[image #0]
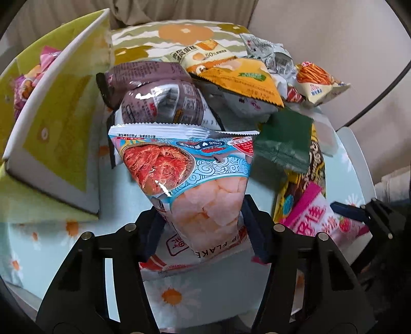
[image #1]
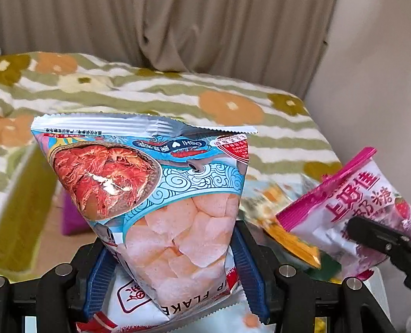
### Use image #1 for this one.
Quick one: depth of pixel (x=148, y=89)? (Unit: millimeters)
1080

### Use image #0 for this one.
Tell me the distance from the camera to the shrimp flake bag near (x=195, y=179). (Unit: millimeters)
91

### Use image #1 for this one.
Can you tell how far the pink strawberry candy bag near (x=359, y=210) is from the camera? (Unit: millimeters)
177

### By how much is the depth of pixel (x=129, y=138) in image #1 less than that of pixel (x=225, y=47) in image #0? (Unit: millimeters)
544

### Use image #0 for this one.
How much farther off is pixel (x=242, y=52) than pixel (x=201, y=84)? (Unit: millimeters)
451

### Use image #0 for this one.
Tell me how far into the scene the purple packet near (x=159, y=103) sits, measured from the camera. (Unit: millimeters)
120

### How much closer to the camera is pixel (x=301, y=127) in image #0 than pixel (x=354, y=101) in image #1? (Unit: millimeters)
928

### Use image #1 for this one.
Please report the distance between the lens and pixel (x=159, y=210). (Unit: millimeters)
86

